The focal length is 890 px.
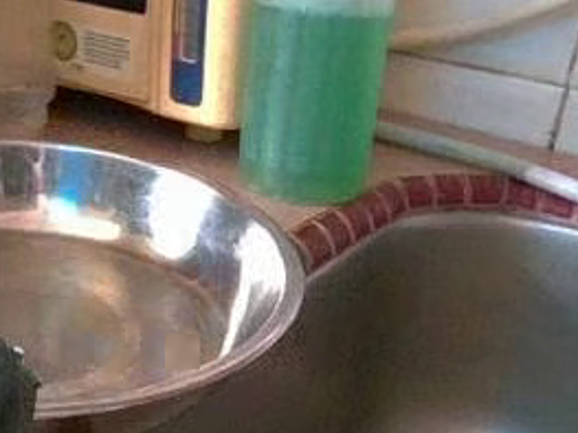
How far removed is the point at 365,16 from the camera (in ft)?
1.242

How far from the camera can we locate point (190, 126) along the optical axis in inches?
17.65

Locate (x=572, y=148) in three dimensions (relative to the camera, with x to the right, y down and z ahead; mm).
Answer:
(163, -38, 523)

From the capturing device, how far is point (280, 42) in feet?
1.259

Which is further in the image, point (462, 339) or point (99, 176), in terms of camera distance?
point (462, 339)

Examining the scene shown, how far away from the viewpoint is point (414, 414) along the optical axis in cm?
46.2

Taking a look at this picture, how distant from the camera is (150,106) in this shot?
43.7cm

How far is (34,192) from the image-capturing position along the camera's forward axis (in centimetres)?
32.4

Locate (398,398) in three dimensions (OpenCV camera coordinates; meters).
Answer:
(0.058, 0.096, 0.458)

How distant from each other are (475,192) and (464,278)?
0.044 meters

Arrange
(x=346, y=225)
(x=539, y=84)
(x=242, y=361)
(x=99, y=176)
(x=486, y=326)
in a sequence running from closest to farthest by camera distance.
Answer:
(x=242, y=361) → (x=99, y=176) → (x=346, y=225) → (x=486, y=326) → (x=539, y=84)

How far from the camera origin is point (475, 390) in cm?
46.5

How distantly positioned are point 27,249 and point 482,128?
1.069 feet

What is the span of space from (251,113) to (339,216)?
61 mm

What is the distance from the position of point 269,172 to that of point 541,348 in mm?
173

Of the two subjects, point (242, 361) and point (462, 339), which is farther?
point (462, 339)

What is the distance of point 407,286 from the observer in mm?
442

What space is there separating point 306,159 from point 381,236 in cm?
5.6

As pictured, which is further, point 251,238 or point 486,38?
point 486,38

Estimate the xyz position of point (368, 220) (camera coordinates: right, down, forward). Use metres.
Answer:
(0.036, 0.003, 0.414)

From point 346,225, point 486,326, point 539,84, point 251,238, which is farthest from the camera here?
point 539,84

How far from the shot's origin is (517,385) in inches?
18.15

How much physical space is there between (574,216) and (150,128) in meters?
0.219
